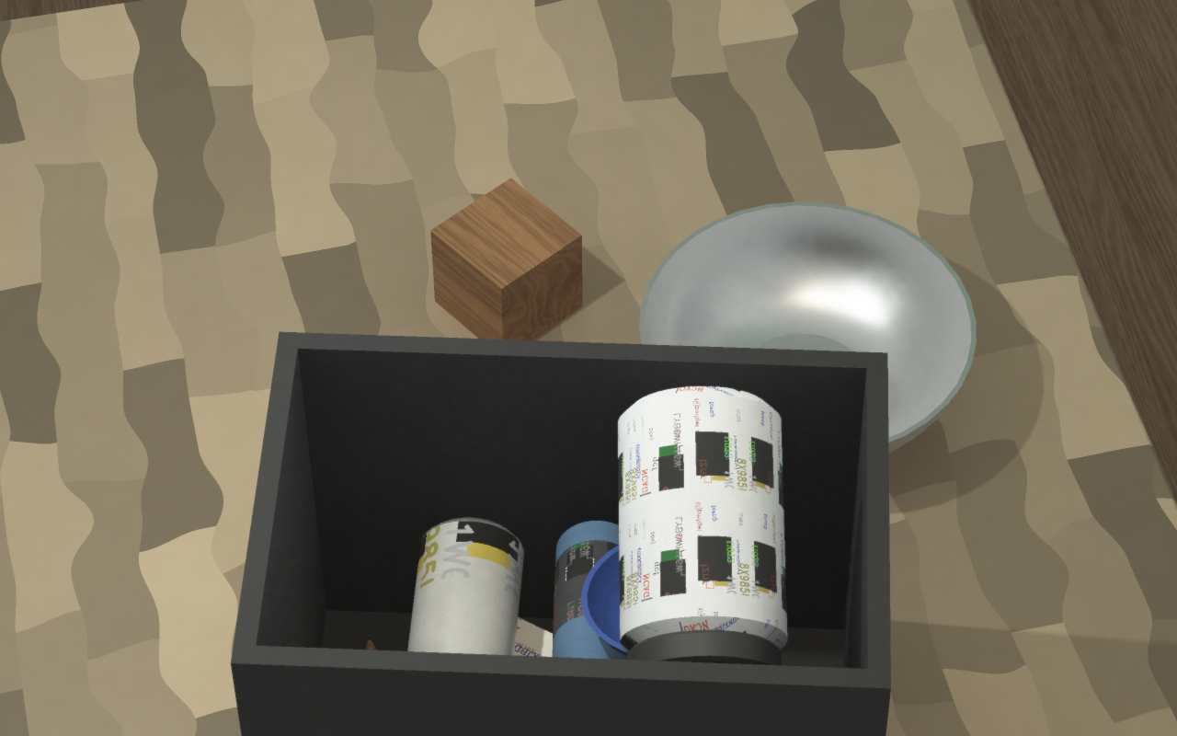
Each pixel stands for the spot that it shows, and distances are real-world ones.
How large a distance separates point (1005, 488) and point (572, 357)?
33.7 cm

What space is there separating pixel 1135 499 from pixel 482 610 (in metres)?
0.413

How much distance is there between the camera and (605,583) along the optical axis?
1.669 meters

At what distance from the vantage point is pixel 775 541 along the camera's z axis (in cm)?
157.1

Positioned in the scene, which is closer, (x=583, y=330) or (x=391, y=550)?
(x=391, y=550)

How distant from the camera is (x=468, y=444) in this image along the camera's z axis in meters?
1.697

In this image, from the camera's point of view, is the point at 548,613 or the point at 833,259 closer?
the point at 548,613

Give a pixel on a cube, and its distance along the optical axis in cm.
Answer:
(507, 266), 189.4 cm

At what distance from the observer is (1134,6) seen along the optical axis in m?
3.395

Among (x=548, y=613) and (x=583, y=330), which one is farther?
(x=583, y=330)

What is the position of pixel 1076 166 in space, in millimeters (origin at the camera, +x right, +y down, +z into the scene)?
(473, -195, 3250)

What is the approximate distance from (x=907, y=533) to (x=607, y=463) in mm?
224

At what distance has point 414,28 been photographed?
210.8 centimetres

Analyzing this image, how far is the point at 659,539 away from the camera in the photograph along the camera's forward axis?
1.558 metres

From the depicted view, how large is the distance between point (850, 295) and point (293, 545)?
431 mm

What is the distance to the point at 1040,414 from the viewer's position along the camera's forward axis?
190.1 cm

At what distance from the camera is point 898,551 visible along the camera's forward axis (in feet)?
6.033

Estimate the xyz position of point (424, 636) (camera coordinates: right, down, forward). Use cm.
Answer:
(-8.1, 13.2, 165.4)
